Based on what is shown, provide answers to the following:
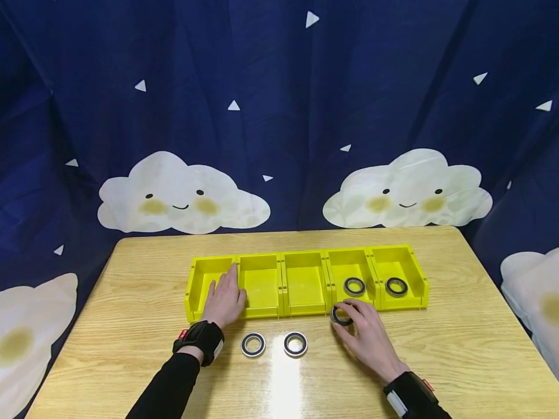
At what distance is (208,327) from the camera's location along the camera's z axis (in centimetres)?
48.6

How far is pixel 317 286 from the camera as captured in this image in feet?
2.23

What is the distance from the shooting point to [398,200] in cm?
72.7

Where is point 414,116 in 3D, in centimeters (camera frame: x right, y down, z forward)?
(25.9, -19.9, 53.3)

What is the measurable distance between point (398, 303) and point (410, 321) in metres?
0.05

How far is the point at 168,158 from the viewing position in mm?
644

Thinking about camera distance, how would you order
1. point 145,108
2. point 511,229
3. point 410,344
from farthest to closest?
point 511,229
point 410,344
point 145,108

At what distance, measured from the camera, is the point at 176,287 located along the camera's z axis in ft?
2.32

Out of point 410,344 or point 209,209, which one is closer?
point 410,344

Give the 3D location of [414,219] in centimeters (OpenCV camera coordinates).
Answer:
(38.1, 3.1, 78.3)

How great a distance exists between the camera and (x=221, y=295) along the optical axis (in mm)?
585

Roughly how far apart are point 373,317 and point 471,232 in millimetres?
492

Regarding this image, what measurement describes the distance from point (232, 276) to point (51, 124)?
0.48 m

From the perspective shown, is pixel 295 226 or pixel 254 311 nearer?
pixel 254 311

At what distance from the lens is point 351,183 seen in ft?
2.26

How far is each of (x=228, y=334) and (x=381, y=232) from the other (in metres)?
0.51

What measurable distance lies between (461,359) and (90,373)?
74.5cm

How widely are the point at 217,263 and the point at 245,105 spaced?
413 mm

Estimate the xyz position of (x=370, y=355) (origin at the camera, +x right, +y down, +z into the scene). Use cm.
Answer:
(15.2, 27.0, 46.2)

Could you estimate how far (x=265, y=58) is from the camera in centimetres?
47.3

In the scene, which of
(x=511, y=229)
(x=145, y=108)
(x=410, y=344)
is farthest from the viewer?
(x=511, y=229)

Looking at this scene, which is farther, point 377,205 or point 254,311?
point 377,205

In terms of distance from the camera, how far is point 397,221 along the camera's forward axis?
79.0cm
